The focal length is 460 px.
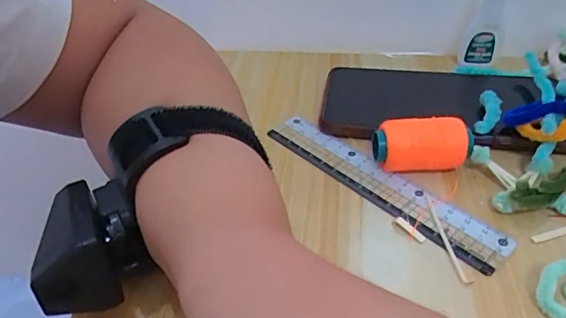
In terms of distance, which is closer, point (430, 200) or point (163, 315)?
point (163, 315)

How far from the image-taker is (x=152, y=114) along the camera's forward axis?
0.667 ft

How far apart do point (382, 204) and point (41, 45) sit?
0.199 m

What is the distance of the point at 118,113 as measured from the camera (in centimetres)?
22.9

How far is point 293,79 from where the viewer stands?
1.158ft

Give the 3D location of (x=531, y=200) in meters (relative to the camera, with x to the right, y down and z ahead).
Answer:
(0.130, 0.022, 0.239)

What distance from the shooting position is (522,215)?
0.810 feet

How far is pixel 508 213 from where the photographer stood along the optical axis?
0.806ft

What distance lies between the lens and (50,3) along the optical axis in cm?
23.7

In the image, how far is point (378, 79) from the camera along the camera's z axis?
0.370 metres

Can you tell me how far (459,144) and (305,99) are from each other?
11.7cm

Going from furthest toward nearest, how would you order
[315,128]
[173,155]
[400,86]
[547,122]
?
1. [400,86]
2. [315,128]
3. [547,122]
4. [173,155]

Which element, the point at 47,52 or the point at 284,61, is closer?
the point at 47,52

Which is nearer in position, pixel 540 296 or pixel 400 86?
pixel 540 296

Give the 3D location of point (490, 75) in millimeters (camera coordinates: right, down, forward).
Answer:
(157, -64, 346)

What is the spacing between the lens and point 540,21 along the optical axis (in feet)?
1.455

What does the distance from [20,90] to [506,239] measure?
26.1 cm

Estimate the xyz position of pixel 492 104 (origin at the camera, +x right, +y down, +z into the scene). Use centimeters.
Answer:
(13.5, -3.5, 29.6)

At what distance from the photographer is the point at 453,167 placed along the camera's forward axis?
26.8 cm

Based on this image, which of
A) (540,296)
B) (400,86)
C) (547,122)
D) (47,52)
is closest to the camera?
(540,296)

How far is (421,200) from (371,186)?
0.029 m

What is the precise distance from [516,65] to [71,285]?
1.131 feet

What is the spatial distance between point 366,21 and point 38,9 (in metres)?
0.380
